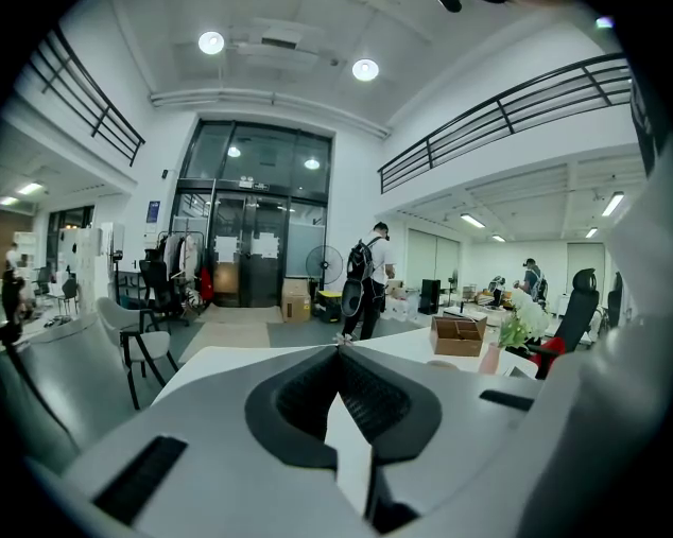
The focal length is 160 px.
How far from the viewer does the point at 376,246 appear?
189.6 cm

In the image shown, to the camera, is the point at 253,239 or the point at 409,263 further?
the point at 409,263

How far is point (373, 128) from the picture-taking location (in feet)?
12.131

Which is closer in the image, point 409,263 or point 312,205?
point 312,205

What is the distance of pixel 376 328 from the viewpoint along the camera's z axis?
9.714 ft

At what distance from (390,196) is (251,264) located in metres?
3.611

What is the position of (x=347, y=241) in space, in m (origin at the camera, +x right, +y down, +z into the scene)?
(0.273, -0.679, 3.907)

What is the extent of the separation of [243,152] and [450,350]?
4945mm

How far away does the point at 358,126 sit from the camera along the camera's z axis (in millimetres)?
3626

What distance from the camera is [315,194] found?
3.767 m

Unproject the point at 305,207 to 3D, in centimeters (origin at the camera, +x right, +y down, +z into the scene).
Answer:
(-76.1, -150.1, 373.7)

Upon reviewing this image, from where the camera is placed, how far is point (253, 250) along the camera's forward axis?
3.360 m

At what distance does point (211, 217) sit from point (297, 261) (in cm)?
223.3

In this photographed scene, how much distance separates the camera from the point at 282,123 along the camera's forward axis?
10.628 ft

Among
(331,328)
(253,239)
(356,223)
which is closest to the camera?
(331,328)

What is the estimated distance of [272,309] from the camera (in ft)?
11.330

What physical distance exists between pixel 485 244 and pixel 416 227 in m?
3.546

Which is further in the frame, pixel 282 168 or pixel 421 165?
pixel 282 168

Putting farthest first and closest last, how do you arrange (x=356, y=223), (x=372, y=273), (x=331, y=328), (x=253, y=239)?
(x=356, y=223), (x=253, y=239), (x=331, y=328), (x=372, y=273)

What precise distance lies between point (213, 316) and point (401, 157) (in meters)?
5.435

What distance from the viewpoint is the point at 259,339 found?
208.5cm

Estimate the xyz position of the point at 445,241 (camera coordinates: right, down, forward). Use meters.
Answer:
(4.249, -1.068, 5.569)

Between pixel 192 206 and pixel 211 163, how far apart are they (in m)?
1.135
